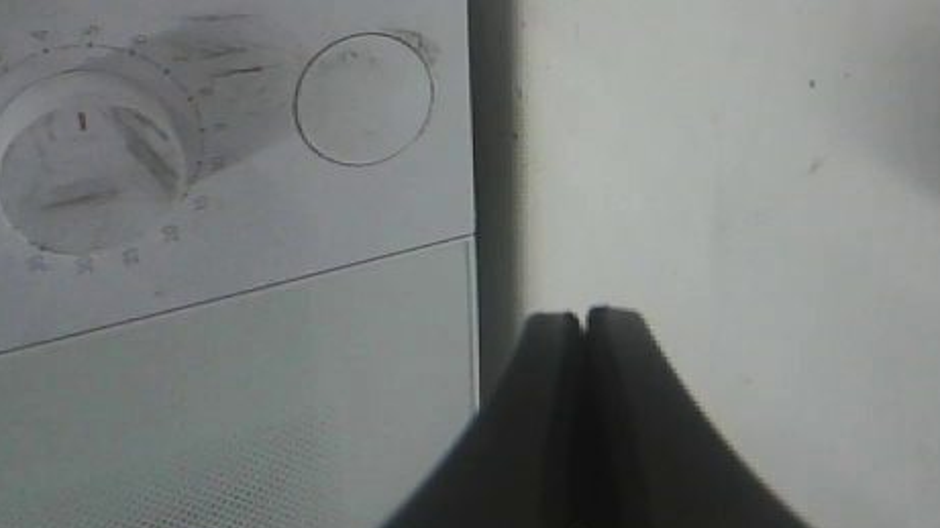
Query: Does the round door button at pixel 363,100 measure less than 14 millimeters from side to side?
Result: nope
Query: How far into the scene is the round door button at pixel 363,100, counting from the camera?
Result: about 25.4 centimeters
